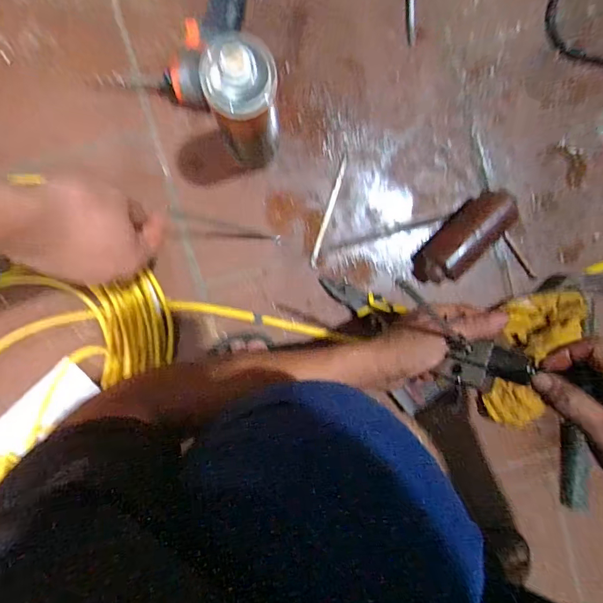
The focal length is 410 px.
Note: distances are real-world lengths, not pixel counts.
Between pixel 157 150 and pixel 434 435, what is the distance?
52.2cm

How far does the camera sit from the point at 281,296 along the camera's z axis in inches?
21.79

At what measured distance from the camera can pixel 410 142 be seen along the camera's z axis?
0.54 meters

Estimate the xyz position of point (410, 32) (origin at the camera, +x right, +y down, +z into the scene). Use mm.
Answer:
(140, -344, 528)

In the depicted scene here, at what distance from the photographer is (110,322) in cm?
51.5

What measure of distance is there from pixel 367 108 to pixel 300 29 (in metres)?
0.13

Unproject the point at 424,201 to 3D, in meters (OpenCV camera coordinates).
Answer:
(0.162, -0.132, 0.546)

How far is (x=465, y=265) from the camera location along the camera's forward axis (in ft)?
1.71

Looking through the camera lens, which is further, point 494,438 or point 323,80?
point 494,438

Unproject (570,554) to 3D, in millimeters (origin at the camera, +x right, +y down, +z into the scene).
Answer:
(393, 370, 604)

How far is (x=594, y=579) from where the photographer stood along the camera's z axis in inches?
23.07

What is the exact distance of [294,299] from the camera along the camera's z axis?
55.3cm

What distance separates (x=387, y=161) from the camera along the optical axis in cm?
54.2

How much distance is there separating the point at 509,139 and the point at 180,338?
0.51 metres

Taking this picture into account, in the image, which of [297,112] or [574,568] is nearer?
[297,112]

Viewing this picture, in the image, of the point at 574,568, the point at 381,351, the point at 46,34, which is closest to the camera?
the point at 381,351

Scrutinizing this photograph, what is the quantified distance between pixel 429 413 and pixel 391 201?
286 millimetres

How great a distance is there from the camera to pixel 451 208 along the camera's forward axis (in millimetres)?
550

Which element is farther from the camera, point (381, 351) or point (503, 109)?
point (503, 109)

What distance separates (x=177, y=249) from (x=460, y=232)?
370 millimetres

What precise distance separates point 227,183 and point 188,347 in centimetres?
22.0

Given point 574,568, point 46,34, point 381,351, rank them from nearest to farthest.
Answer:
point 381,351 < point 46,34 < point 574,568

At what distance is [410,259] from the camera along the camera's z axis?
1.825ft
